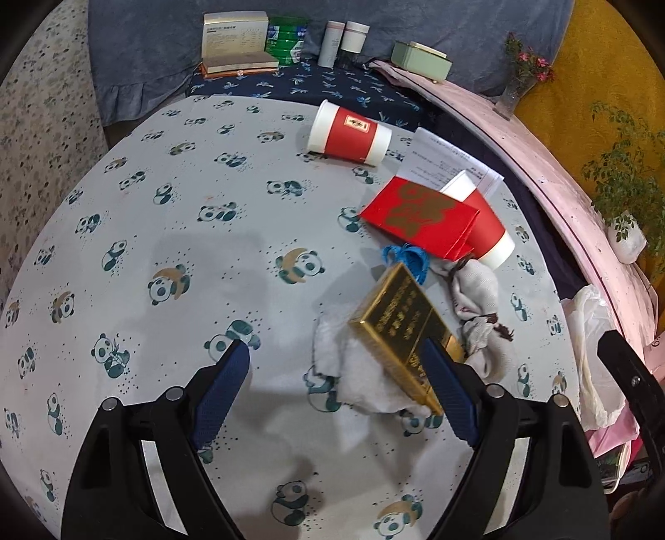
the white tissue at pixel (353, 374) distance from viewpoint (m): 0.125
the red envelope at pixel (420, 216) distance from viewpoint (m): 0.190
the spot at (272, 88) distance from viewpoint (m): 0.472
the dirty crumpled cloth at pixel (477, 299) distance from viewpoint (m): 0.178
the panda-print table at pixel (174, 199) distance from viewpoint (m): 0.204
